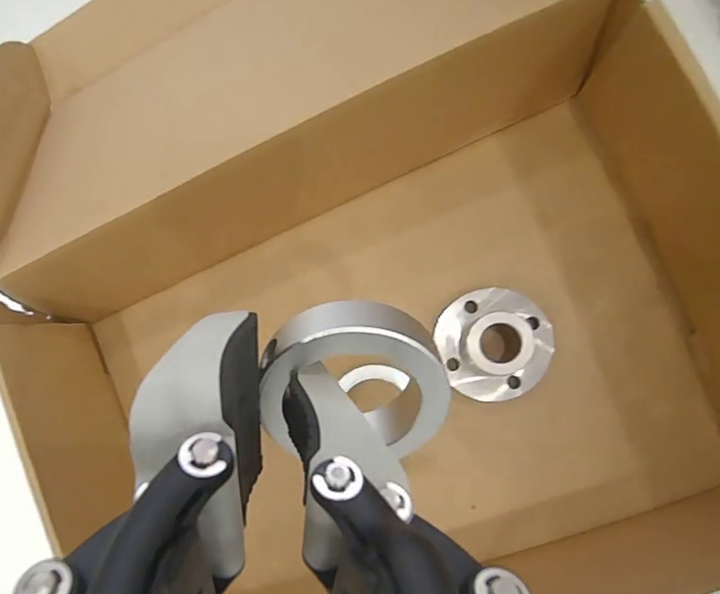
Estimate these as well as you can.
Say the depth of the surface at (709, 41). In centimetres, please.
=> 26.3 centimetres
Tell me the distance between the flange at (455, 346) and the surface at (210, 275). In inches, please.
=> 5.5 inches
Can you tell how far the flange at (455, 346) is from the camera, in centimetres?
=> 23.6 centimetres
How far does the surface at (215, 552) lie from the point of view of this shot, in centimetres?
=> 7.6 centimetres
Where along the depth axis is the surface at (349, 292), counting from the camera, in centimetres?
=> 25.3 centimetres
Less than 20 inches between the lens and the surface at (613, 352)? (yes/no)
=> yes
